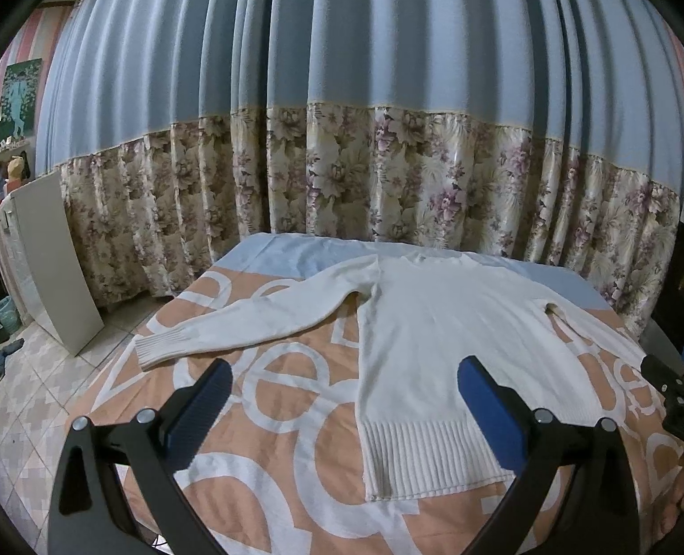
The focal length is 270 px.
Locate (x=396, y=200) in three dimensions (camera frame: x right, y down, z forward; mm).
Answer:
(182, -260, 881)

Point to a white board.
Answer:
[50, 262]

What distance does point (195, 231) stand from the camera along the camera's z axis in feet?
3.411

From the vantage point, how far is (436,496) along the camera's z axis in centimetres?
18.4

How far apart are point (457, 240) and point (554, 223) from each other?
38.8 cm

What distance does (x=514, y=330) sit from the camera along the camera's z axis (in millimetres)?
407

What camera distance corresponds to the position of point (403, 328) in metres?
0.418

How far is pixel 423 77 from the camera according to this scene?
68.3 cm

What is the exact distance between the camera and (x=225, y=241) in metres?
1.046

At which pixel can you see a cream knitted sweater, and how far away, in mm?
(437, 342), 389 mm

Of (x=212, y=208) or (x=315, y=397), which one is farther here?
(x=212, y=208)

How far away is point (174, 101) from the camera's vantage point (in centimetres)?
74.6

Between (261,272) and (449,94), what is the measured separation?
29.10 inches

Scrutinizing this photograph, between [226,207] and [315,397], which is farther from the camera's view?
[226,207]

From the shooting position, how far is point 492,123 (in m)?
0.692

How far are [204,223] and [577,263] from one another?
149.2 centimetres

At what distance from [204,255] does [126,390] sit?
937 mm

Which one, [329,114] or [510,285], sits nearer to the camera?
[510,285]

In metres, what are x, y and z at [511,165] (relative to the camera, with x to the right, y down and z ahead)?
(0.530, -0.351, 0.686)
